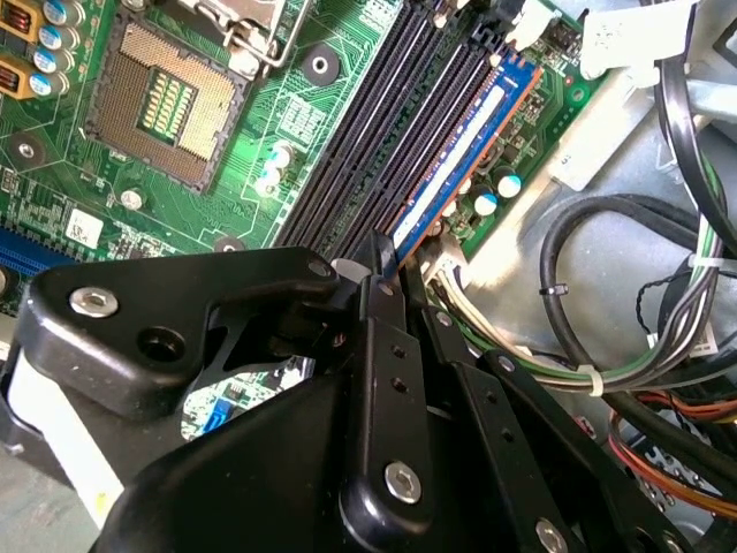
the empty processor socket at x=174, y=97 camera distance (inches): 6
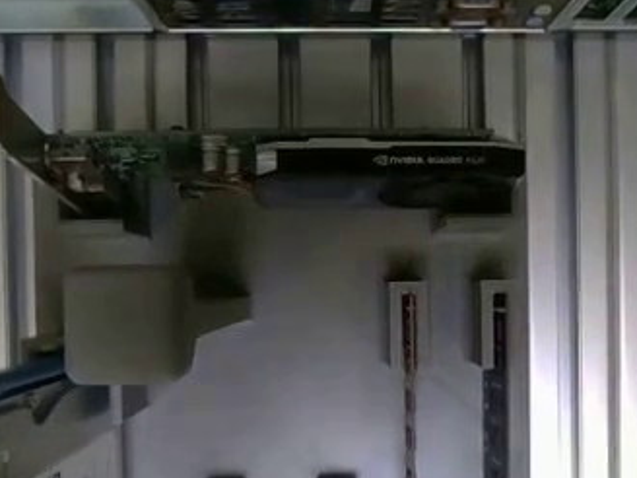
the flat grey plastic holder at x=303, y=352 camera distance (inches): 13
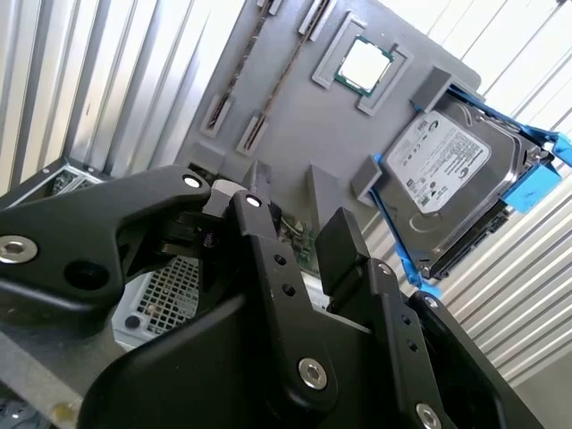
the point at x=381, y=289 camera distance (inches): 4
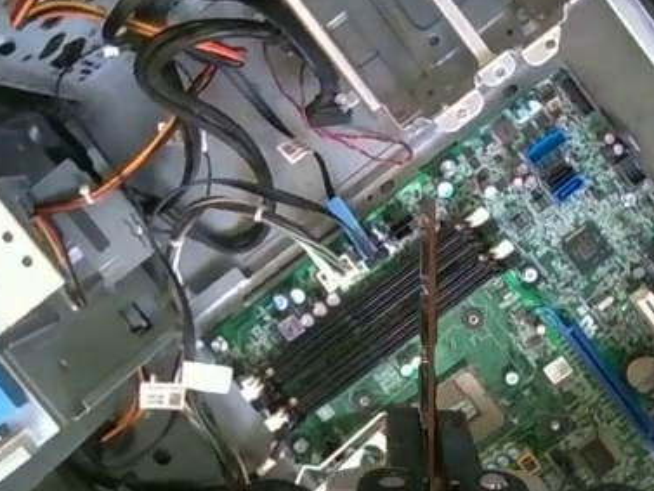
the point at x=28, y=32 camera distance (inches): 11
